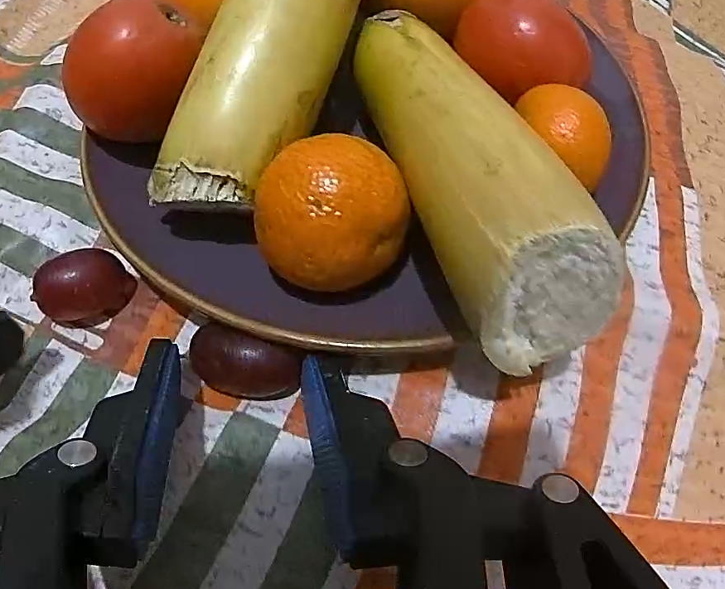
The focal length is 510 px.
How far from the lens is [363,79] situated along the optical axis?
0.138 meters

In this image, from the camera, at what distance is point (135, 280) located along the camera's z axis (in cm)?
13.8

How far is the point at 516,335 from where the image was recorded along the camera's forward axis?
9.3cm

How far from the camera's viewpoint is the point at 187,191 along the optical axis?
4.61 inches

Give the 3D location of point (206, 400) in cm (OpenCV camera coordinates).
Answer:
(-3.7, 2.7, 12.0)

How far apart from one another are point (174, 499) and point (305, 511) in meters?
0.030

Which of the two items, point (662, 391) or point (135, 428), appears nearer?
point (135, 428)

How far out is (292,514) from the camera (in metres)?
0.108

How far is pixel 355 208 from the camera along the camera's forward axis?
10.7 cm

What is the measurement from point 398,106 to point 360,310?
4.9 cm

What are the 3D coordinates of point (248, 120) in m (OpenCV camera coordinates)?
(-0.026, -0.042, 0.116)

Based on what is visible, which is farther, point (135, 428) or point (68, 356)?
point (68, 356)

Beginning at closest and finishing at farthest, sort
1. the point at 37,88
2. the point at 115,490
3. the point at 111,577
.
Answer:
the point at 115,490 → the point at 111,577 → the point at 37,88

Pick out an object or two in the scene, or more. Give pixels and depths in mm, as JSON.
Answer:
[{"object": "dark plate", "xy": [217, 277], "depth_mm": 124}]

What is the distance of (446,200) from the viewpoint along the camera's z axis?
9.8 centimetres

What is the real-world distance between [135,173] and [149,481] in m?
0.100

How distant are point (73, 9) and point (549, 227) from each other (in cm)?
25.6

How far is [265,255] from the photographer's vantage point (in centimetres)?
12.0
